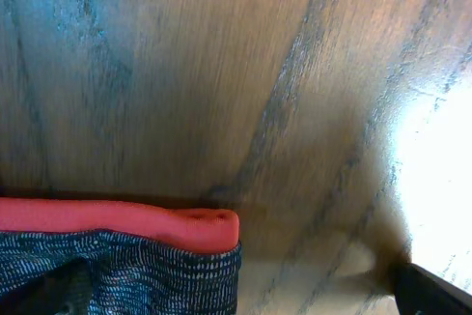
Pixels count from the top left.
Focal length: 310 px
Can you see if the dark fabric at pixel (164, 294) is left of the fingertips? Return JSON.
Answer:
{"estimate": true}
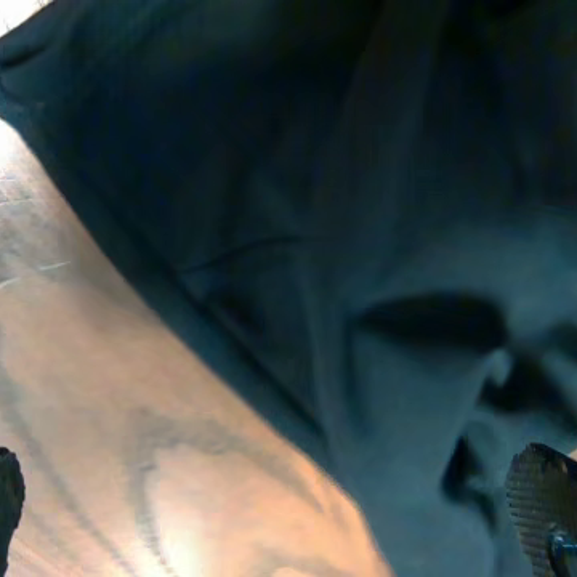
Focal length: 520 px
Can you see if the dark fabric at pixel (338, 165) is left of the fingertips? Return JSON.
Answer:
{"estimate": false}
